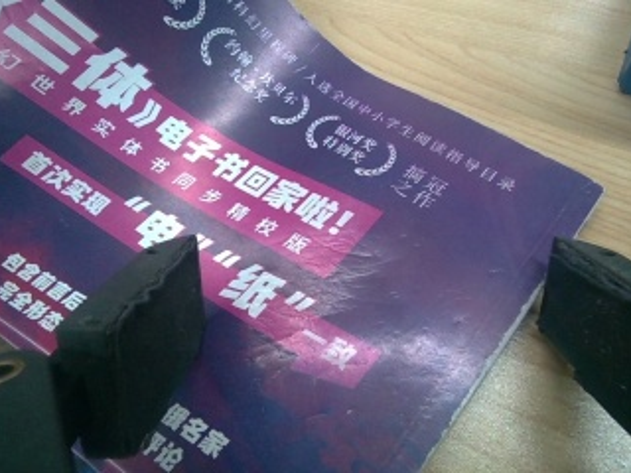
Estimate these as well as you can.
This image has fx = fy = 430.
Question: The surface at <247, 259> is further than the surface at <190, 395> by how much?
Answer: 0.9 in

Question: Find the difference in distance from the camera, the surface at <541, 30> versus the surface at <223, 207>.
Answer: 1.4 in

Question: Estimate how far from the lens the surface at <491, 239> is.
Answer: 4.0 in

Question: Find the depth of the surface at <576, 60>.
Answer: 5.6 in

Question: I want to know how far the surface at <385, 296> is from the camera.
Answer: 3.9 in

Question: Please give distance of the surface at <576, 60> from the surface at <223, 207>.
Answer: 5.0 in

